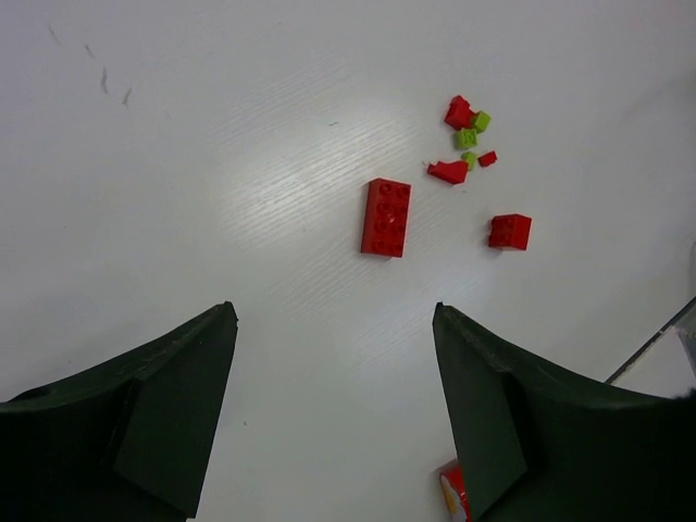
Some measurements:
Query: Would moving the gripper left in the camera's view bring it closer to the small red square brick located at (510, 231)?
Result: No
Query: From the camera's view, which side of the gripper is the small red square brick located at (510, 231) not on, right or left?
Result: Left
